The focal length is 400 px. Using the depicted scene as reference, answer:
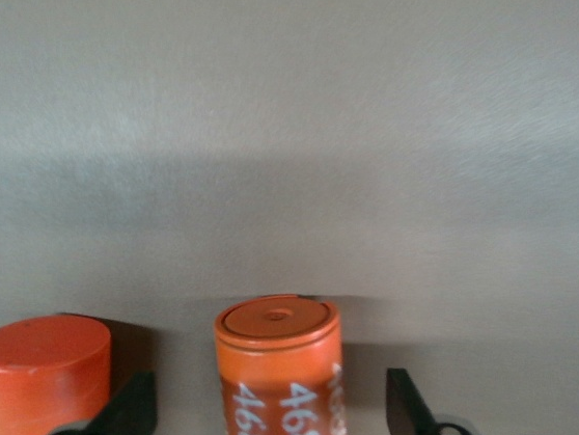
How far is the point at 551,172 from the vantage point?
14.6cm

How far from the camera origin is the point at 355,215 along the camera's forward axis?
0.16m

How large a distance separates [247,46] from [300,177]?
0.175ft

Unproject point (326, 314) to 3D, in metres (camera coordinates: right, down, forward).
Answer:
(0.014, 0.035, 0.146)

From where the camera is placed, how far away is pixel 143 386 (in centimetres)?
14.2

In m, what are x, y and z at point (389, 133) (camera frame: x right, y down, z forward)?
(0.038, -0.032, 0.151)

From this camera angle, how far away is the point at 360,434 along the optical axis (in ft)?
0.56

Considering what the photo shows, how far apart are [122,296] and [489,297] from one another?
153 millimetres

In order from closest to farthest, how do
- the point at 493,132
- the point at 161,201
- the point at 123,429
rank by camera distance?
the point at 123,429
the point at 493,132
the point at 161,201

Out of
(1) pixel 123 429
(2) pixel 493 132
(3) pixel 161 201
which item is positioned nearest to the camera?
(1) pixel 123 429

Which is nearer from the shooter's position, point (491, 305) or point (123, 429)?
point (123, 429)

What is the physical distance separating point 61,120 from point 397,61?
0.448 ft

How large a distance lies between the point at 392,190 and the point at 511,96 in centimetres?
5.4

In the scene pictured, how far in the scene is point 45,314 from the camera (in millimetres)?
183

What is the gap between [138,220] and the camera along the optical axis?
17.0cm

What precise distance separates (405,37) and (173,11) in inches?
3.47

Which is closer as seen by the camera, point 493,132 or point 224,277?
point 493,132

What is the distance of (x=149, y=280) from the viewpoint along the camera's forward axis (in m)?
0.17

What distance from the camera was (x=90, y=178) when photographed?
170 millimetres

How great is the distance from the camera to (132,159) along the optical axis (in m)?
0.17

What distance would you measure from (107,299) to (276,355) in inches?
3.58

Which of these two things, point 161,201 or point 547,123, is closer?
point 547,123

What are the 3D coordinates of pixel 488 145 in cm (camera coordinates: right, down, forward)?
(7.4, -2.7, 14.7)
